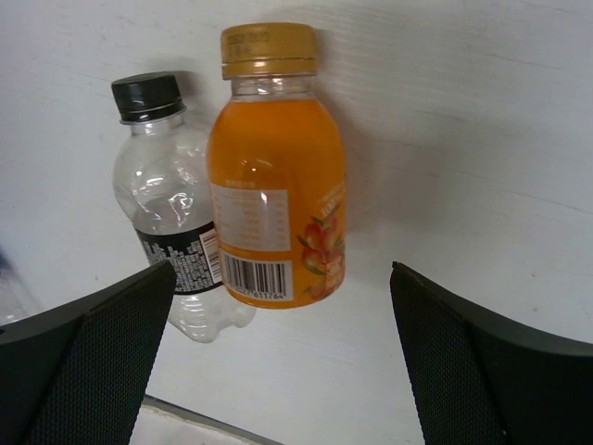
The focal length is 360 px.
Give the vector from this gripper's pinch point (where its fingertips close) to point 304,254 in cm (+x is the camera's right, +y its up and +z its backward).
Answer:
(1.0, 0.5, -0.5)

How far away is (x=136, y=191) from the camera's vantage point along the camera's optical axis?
183mm

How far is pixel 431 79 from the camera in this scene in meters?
0.161

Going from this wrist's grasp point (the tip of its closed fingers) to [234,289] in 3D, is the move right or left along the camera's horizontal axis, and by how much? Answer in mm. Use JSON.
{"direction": "left", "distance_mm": 22}

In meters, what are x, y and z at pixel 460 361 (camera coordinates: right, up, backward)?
(0.038, -0.031, -0.085)

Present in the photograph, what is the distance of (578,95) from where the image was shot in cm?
15.0

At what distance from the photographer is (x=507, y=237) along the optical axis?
197 mm

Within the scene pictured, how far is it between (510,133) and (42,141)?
0.283m

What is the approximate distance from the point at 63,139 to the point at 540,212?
0.289 m

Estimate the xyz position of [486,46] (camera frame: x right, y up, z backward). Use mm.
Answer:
(78, 75, -148)

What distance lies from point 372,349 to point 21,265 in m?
0.338

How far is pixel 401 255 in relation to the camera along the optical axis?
223mm

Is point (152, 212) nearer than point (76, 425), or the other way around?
point (76, 425)

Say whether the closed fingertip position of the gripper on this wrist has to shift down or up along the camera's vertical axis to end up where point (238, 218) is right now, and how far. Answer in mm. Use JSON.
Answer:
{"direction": "up", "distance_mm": 21}

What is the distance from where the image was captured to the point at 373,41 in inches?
6.20

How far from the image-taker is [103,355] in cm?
9.7

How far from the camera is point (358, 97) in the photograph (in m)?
0.174

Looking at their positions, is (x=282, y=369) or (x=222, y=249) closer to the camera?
(x=222, y=249)

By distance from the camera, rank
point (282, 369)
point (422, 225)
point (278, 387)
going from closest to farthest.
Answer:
point (422, 225) < point (282, 369) < point (278, 387)

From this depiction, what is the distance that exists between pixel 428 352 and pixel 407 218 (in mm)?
112

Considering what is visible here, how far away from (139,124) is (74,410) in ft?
0.430

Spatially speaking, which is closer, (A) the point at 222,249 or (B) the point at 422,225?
(A) the point at 222,249

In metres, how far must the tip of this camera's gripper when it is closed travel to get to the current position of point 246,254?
0.017

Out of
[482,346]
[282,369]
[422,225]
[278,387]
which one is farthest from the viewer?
[278,387]

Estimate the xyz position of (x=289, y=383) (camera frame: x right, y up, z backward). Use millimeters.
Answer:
(-7, -149, -348)

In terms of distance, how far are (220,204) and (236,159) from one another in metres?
0.022

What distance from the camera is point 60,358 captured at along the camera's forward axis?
0.080 metres
